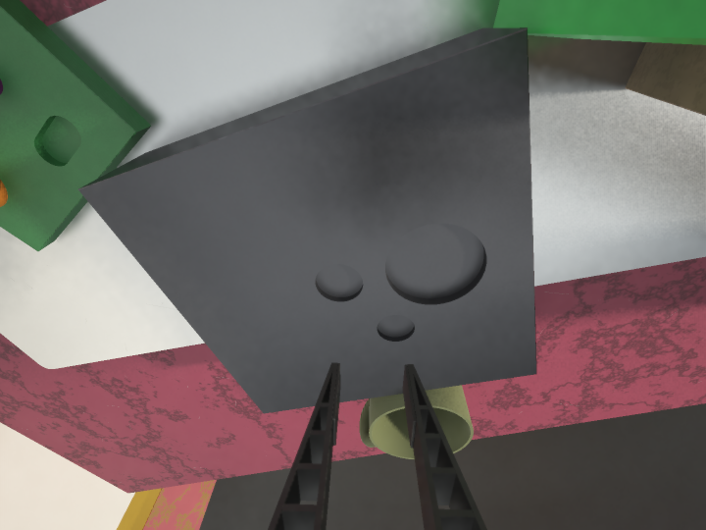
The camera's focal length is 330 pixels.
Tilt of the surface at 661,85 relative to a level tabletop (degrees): 77
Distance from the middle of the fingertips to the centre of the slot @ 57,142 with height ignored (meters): 0.20
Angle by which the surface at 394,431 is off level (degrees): 89
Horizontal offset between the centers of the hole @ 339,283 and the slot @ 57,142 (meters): 0.18
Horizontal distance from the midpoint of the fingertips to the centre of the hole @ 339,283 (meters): 0.02
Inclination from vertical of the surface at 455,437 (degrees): 0
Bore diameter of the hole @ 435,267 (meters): 0.05
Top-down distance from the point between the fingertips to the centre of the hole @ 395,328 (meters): 0.04
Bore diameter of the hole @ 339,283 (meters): 0.03
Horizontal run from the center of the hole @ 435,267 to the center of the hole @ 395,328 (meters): 0.05
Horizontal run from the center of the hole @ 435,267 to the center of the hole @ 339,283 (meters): 0.06
